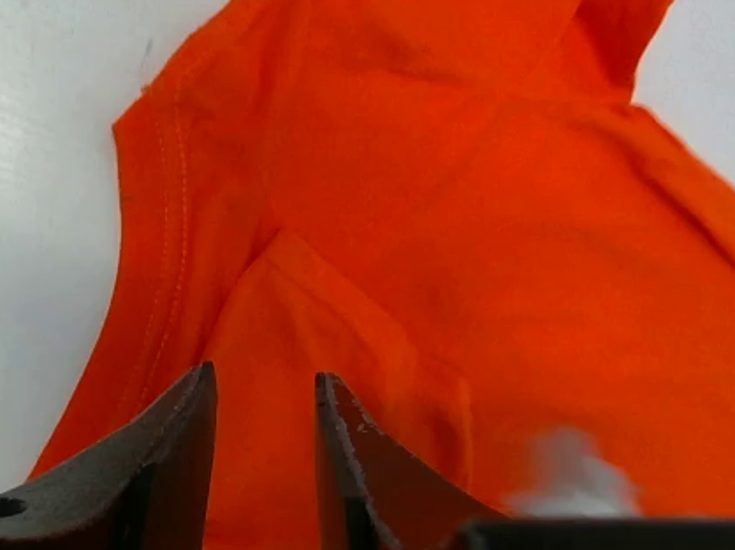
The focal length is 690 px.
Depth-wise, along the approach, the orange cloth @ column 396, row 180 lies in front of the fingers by 18 cm.
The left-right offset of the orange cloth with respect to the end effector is 5 cm right.
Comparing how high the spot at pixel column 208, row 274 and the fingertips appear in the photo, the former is higher.
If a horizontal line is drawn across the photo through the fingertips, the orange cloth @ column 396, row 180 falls above it.
